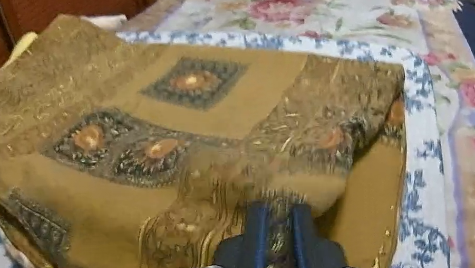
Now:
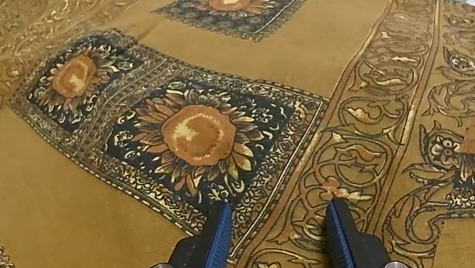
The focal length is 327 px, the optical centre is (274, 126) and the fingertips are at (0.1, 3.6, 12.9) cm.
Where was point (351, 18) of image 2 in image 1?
[269, 87]
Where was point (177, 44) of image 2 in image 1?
[156, 115]
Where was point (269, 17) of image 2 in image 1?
[215, 93]
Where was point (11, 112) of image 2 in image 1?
[43, 156]
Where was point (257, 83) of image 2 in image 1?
[203, 136]
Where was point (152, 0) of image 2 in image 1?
[137, 83]
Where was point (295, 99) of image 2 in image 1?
[223, 142]
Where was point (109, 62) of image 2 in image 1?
[112, 128]
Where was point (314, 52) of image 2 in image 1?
[240, 116]
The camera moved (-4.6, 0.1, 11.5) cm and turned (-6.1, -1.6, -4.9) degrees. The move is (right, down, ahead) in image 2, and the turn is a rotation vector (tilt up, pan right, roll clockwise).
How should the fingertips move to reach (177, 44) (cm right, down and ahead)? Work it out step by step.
In image 1: (156, 115)
Lens distortion: too large to triangulate
Depth by eye ≈ 20.8 cm
Right of the camera ≈ -6.5 cm
Down from the camera ≈ -5.5 cm
From the fingertips = (right, down, depth) - fingertips = (-6.5, -5.5, 20.8) - (0.1, 3.6, 12.9) = (-6.6, -9.1, 7.9) cm
Between the fingers? no
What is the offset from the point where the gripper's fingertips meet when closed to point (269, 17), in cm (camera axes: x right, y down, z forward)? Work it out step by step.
In image 1: (215, 93)
Lens distortion: small
Corrected for the turn = (215, 93) rotated by (6.1, 1.6, 4.9) degrees = (228, 53)
Parallax in x = 228 - 269 = -41 px
Pixels from centre = 228 - 274 = -46 px
Depth = (focal length · move right - pixels from centre · move ahead) / parallax = (327 · (-4.6) - (-46) · 11.5) / (-41) = (-1504.2 - (-529)) / (-41) = -975.2 / (-41) = 23.8 cm
Right of the camera ≈ -0.4 cm
Down from the camera ≈ -8.2 cm
From the fingertips = (right, down, depth) - fingertips = (-0.4, -8.2, 23.8) - (0.1, 3.6, 12.9) = (-0.5, -11.8, 10.9) cm
Between the fingers? no
